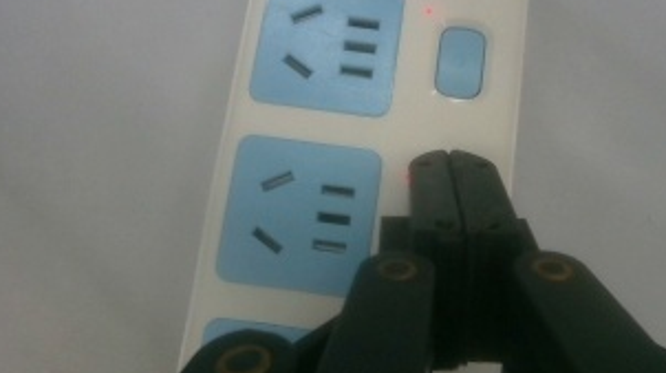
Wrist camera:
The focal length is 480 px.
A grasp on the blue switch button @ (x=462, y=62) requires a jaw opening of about 12 mm.
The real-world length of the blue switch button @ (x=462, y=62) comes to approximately 19 mm.
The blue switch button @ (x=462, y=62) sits 120 mm from the camera.
